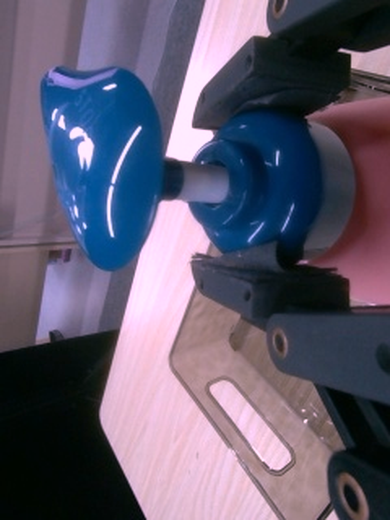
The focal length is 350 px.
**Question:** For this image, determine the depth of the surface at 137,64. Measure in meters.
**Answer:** 1.60 m.

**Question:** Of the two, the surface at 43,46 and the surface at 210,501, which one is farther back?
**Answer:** The surface at 43,46.

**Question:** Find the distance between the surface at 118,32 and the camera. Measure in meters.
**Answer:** 1.69 m.

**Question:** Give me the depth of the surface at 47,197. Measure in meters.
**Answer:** 1.55 m.

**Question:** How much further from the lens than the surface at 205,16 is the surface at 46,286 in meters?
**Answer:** 2.40 m.

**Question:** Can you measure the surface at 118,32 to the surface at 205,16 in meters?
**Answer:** 1.67 m.

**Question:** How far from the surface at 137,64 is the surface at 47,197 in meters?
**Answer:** 0.76 m.

